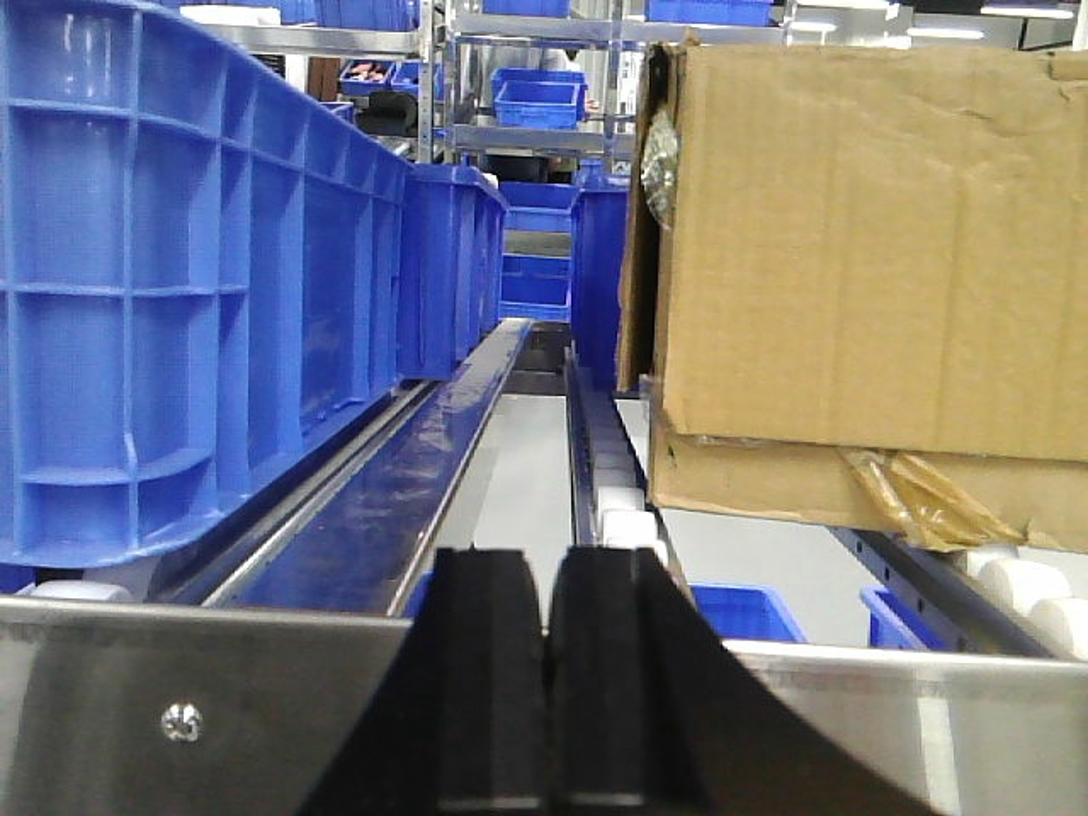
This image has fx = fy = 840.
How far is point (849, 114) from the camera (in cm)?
31.9
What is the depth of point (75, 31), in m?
0.226
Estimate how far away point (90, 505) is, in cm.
25.2
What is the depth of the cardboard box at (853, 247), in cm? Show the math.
True size: about 18.8 cm
Edge pixels: (853, 48), (853, 527)
Size in the image = 527 - 48 = 479 px
Distance from the camera = focal length * true size / size in the image = 840 * 18.8 / 479 = 33.0 cm
